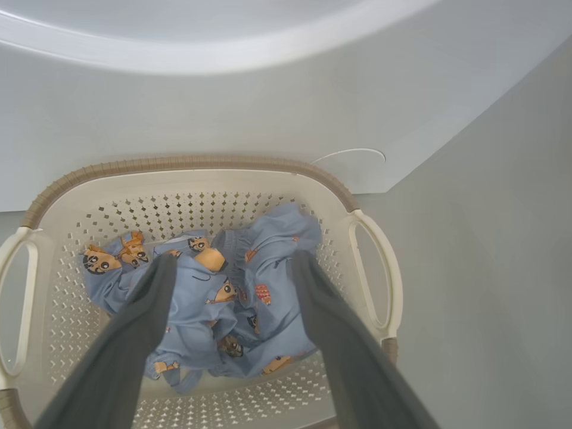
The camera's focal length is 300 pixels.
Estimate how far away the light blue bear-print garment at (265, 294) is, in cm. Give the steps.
Physical size ≈ 13.7 cm
Edge pixels: (264, 368), (267, 213)
Apparent size = √((267 − 264)² + (368 − 213)²) = 155 px
Distance = focal length × physical size / apparent size = 300 × 13.7 / 155 = 26.5 cm
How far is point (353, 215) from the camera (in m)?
0.265
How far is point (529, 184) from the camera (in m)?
0.499
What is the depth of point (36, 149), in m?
0.238
